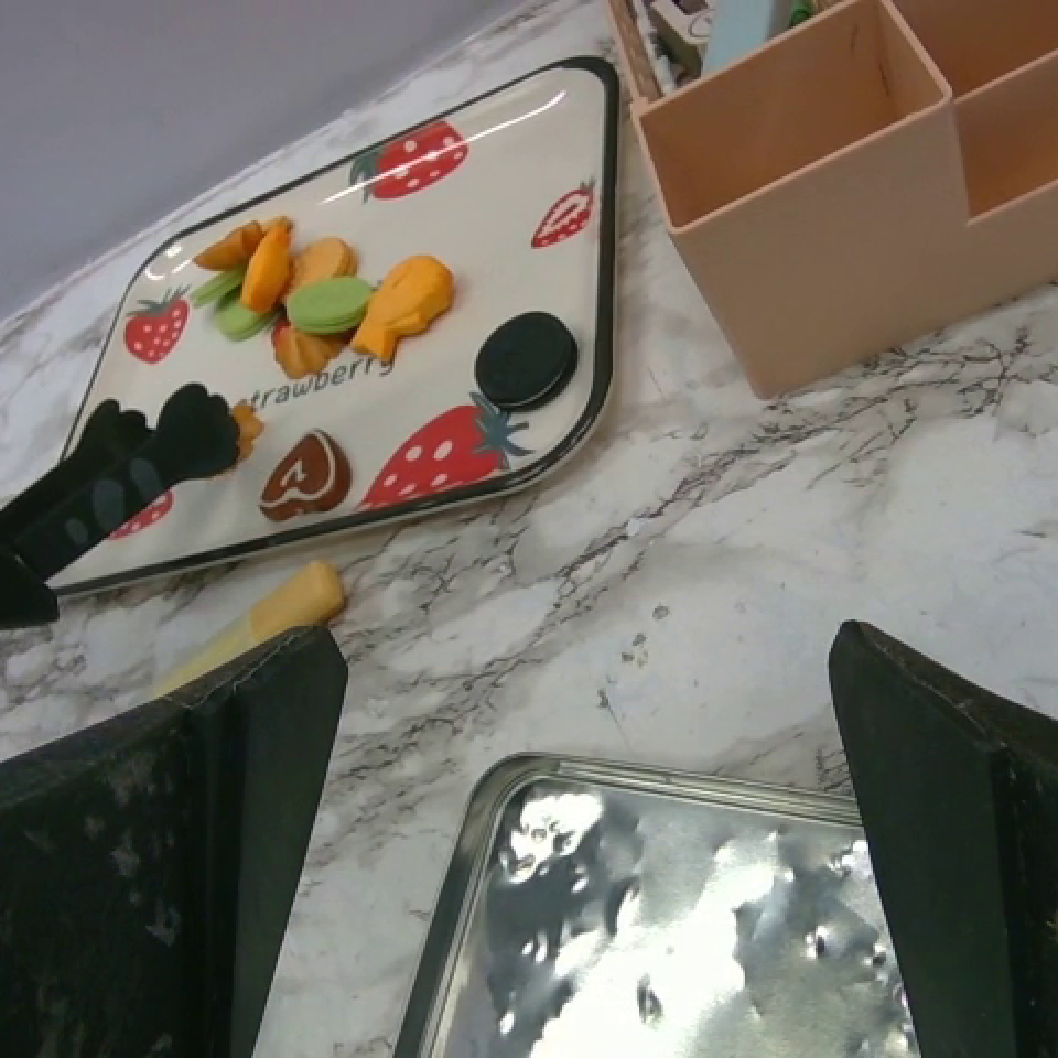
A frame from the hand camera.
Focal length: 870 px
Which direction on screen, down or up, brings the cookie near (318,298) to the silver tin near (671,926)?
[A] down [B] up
[A] down
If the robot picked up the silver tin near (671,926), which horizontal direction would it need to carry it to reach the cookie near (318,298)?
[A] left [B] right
[A] left
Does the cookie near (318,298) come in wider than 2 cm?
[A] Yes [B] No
[A] Yes
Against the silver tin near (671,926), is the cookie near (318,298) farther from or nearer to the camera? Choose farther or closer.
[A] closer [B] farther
[B] farther
